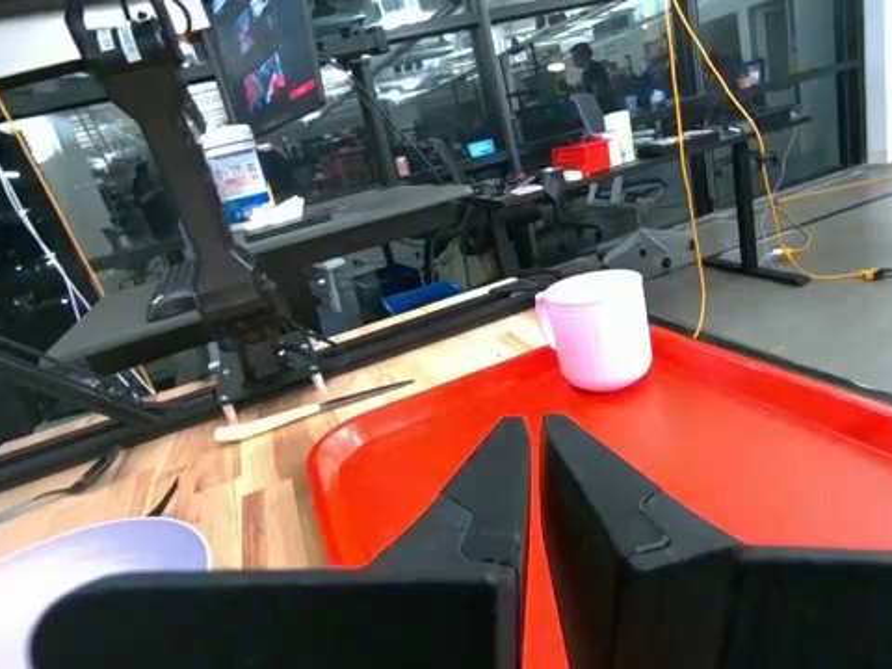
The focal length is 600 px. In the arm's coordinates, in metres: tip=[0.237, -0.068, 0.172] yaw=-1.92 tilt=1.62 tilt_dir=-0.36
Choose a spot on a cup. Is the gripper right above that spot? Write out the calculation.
Cup: at (591, 309)
Where the gripper would land: below the image
Offset right in the image ≈ 0.065 m
Offset up in the image ≈ 0.389 m
Image right, in the arm's axes = (cos(yaw), sin(yaw)) = (cos(-1.92), sin(-1.92)) = (-0.342, -0.940)
Image up, in the arm's axes = (-sin(yaw), cos(yaw)) = (0.940, -0.342)
Move = offset right × image right + offset up × image up = 0.065 × (-0.342, -0.940) + 0.389 × (0.940, -0.342) = (0.343, -0.194) m
New position = tip + move = (0.237, -0.068) + (0.343, -0.194) = (0.580, -0.262) m
Length of the move = √(0.343² + (-0.194)²) = 0.394 m
Lined up (within 0.02 m)? 0.394 ≥ 0.02, so no
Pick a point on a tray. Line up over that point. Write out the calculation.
Tray: at (805, 465)
Where the gripper would land: below the image
Offset right in the image ≈ 0.161 m
Offset up in the image ≈ 0.243 m
Image right, in the arm's axes = (cos(yaw), sin(yaw)) = (cos(-1.92), sin(-1.92)) = (-0.342, -0.940)
Image up, in the arm's axes = (-sin(yaw), cos(yaw)) = (0.940, -0.342)
Move = offset right × image right + offset up × image up = 0.161 × (-0.342, -0.940) + 0.243 × (0.940, -0.342) = (0.173, -0.234) m
New position = tip + move = (0.237, -0.068) + (0.173, -0.234) = (0.410, -0.302) m
Length of the move = √(0.173² + (-0.234)²) = 0.291 m
Lined up already (within 0.02 m)? 0.291 ≥ 0.02, so no
